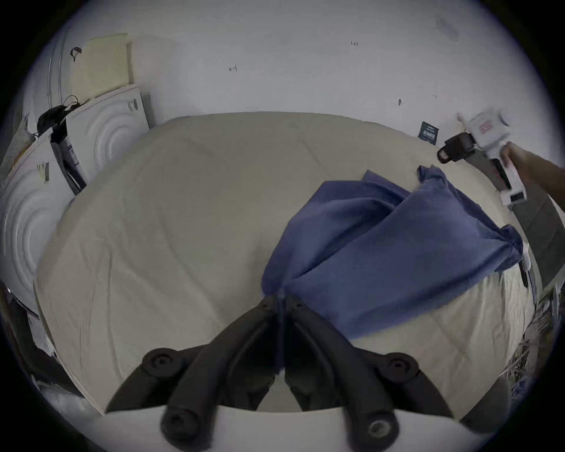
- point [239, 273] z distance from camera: 161 millimeters
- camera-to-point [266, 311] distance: 90 millimeters
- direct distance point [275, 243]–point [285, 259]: 20 millimeters
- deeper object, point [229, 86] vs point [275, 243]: Point [229, 86]
